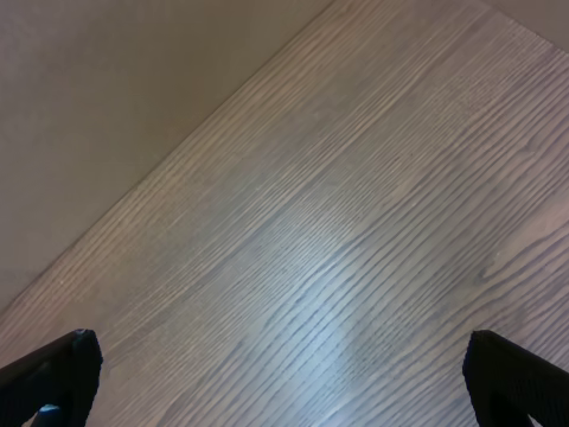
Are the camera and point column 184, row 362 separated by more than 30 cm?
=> yes
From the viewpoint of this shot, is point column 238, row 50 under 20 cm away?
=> no
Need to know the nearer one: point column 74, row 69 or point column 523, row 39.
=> Point column 74, row 69.
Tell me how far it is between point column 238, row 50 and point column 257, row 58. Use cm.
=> Just about 4.1 cm.
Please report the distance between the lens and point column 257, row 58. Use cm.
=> 50.6 cm.
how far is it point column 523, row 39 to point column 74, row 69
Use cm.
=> Somewhere around 49.2 cm.
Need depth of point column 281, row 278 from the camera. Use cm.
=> The camera is 45.2 cm from point column 281, row 278.
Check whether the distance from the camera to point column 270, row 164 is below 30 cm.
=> no
